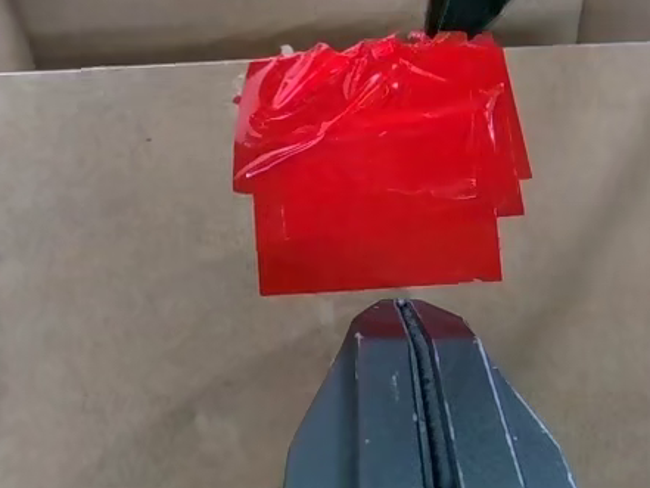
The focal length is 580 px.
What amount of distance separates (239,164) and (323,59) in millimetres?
27

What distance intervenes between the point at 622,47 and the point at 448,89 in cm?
4.5

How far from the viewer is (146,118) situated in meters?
0.114

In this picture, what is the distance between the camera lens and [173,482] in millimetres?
99

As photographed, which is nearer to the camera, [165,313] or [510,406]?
[510,406]

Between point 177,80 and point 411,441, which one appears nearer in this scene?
point 411,441

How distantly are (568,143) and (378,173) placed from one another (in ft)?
0.130

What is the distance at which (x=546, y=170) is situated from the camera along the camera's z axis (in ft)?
0.376

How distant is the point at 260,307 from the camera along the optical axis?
0.106m

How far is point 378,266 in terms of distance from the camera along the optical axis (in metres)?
0.108

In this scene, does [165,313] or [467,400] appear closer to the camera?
[467,400]

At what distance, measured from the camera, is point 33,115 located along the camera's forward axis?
0.115 metres

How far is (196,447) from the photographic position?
0.326 ft

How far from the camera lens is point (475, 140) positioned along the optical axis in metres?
0.113

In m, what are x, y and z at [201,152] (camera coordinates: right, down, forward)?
(-0.023, -0.017, 0.112)

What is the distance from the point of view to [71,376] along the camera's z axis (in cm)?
10.1

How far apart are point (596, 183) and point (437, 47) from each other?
0.042m

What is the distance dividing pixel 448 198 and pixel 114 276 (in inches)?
2.48

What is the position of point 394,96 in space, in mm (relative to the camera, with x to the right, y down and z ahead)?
(13, -28, 112)

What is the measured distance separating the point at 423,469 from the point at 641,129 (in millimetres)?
92

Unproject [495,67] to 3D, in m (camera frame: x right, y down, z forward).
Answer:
(0.035, -0.036, 0.119)
